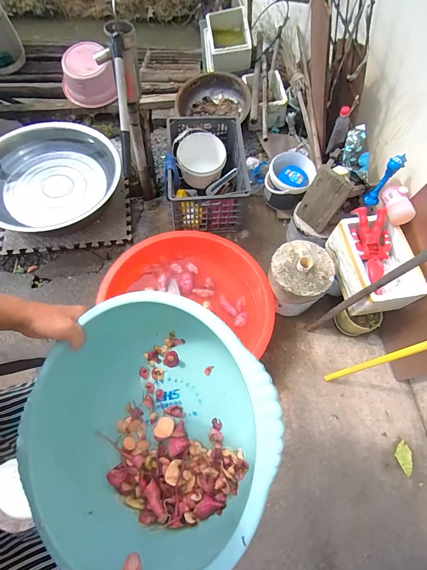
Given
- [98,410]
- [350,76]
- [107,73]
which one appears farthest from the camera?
[107,73]

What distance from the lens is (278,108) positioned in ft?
4.988

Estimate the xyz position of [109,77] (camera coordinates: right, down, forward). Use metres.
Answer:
(-0.493, -0.985, 1.414)

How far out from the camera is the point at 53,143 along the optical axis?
4.248ft

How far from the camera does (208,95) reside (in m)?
1.575

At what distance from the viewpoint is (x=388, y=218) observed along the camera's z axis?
3.492 ft

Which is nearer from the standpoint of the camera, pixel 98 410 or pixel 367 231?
pixel 98 410

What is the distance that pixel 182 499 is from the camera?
0.445m

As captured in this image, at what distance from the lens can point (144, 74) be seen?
4.943 feet

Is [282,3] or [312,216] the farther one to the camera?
[282,3]

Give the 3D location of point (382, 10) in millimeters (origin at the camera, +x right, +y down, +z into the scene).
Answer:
(571, -927, 1007)

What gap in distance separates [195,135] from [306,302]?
0.897 metres

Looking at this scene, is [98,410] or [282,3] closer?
[98,410]

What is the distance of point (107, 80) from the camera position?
1.431m

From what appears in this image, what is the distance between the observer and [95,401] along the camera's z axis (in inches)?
20.25

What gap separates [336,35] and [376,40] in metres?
0.152

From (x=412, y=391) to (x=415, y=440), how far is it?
0.174 metres

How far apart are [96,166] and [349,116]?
1.083m

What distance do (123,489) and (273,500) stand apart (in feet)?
2.599

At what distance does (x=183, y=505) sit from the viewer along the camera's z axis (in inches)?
17.25

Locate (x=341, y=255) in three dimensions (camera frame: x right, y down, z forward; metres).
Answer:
(0.484, -0.112, 1.123)

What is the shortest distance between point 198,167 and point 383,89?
0.838 m

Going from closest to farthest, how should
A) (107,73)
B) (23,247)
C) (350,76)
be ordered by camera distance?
1. (350,76)
2. (23,247)
3. (107,73)
